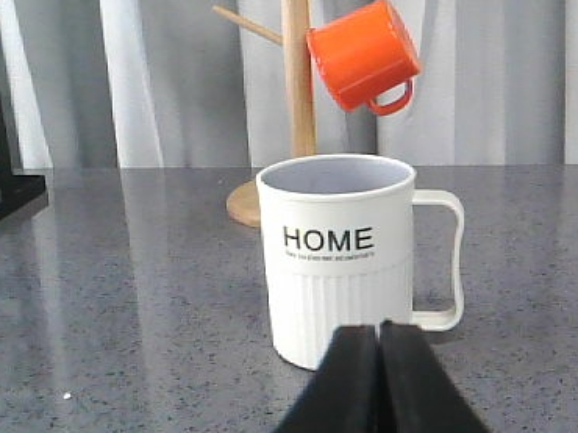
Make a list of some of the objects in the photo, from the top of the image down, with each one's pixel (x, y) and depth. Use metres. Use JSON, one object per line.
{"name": "orange mug", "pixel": [369, 50], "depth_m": 0.588}
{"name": "white mug", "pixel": [336, 229], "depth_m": 0.365}

